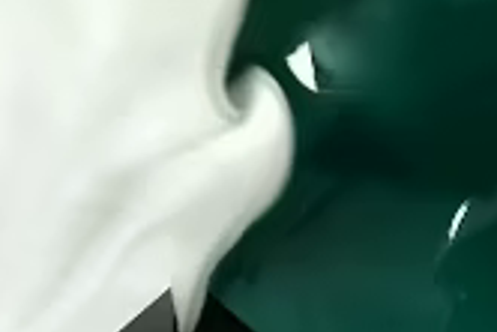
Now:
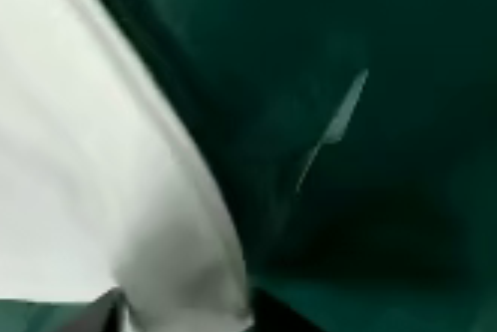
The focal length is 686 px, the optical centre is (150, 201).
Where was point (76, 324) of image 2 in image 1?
on the gripper
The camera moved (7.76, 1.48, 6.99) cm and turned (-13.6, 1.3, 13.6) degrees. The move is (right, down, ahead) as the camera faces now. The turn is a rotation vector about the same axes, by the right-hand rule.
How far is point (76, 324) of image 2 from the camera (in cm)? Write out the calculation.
Same point in image 1: it moves with the camera, so can't triangulate
Depth ≈ 14.3 cm
